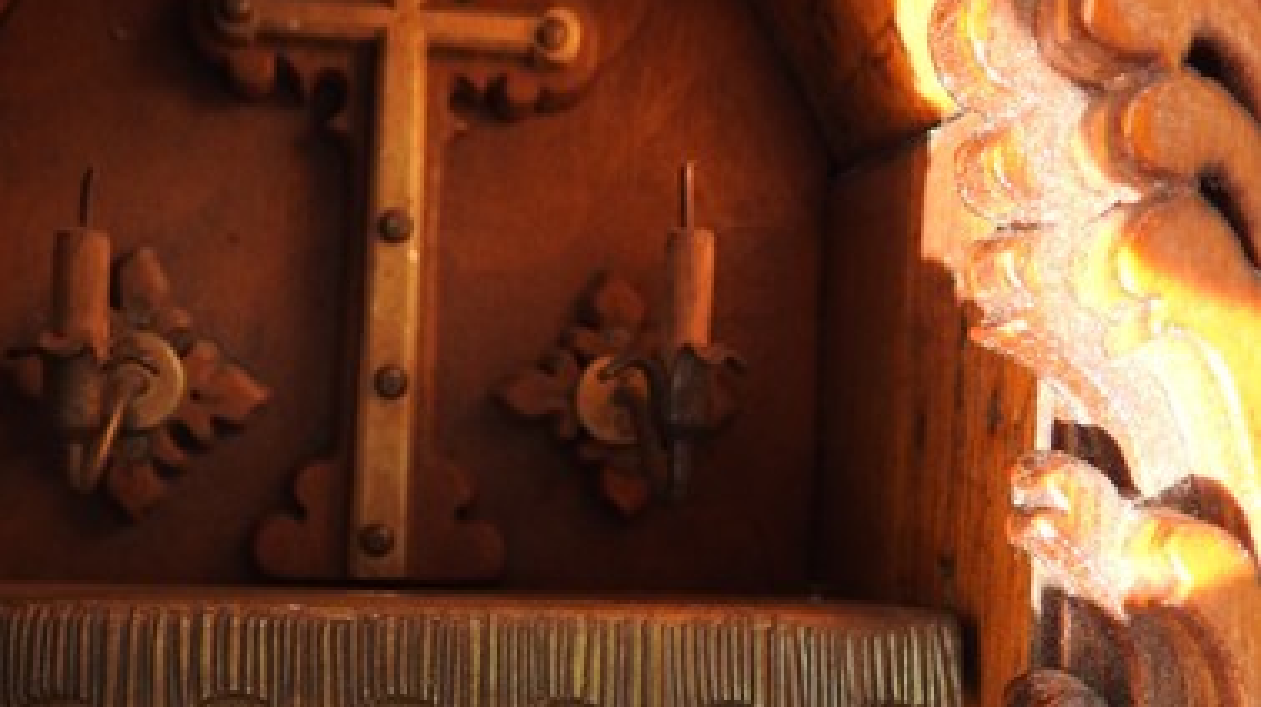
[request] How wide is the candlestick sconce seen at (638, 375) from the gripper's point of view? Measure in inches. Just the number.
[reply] 1.0
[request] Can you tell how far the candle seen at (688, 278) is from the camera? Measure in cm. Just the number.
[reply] 32.6
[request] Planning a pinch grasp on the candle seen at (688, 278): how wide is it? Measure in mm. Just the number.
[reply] 5
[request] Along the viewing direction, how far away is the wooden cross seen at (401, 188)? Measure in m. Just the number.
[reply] 0.334
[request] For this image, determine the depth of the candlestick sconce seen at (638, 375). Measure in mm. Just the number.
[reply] 337
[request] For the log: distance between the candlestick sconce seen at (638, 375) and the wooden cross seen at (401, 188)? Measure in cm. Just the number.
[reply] 3.8
